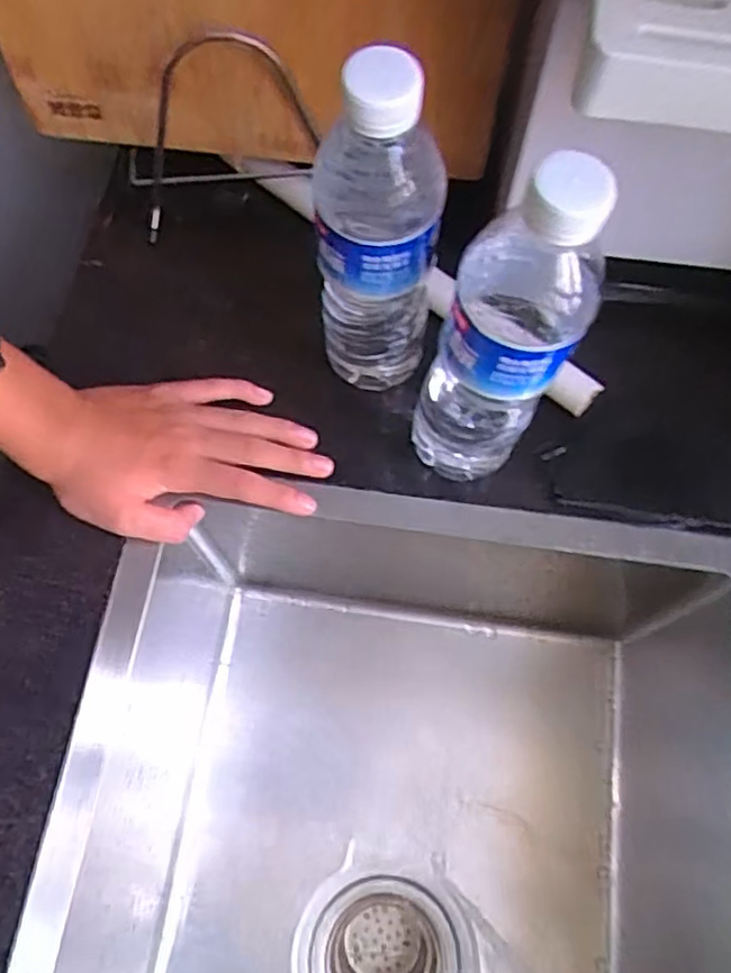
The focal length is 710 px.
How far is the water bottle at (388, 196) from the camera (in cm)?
38.2
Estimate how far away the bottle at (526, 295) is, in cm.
36.3
